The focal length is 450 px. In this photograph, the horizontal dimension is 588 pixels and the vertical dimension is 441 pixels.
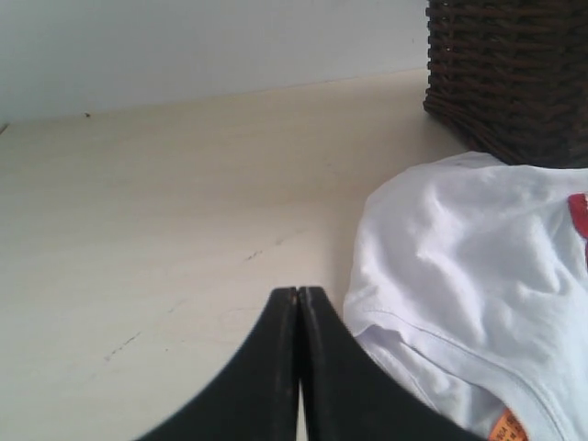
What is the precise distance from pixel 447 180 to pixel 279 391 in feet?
1.039

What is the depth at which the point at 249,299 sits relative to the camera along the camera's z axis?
0.341 metres

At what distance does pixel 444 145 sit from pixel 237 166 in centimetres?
22.5

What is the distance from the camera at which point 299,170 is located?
1.572ft

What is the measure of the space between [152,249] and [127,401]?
142mm

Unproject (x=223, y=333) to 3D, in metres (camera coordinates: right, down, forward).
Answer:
(-0.048, 0.094, 0.317)

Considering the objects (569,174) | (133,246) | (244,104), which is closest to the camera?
(569,174)

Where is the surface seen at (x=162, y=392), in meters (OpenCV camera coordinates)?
(-0.081, 0.121, 0.285)

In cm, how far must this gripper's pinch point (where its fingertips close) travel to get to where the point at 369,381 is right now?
4.7

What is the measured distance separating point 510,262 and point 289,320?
0.895ft

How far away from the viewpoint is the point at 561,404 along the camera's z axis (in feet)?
0.803

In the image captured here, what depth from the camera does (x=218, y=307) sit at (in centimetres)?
33.7

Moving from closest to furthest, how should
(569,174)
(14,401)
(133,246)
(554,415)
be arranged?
(554,415) → (14,401) → (569,174) → (133,246)

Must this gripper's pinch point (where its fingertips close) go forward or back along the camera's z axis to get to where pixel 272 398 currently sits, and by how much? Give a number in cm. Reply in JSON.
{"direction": "back", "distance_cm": 5.1}

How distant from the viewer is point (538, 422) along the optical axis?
9.43 inches

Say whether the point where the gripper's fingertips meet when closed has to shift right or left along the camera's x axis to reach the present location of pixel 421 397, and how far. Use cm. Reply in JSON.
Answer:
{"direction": "right", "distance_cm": 7.2}

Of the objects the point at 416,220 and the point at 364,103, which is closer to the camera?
the point at 416,220

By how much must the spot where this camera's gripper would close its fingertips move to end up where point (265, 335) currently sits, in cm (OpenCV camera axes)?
(-0.7, -0.5, -3.0)

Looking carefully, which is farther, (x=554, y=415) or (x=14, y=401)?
(x=14, y=401)

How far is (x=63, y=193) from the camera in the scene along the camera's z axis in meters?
0.491

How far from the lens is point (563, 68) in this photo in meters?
0.382

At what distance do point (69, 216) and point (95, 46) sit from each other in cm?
27.2

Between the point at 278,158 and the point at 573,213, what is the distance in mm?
287

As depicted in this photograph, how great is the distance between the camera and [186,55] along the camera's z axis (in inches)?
24.66

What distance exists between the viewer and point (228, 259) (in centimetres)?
37.8

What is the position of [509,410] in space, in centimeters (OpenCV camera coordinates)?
(11.7, 11.3, 24.6)
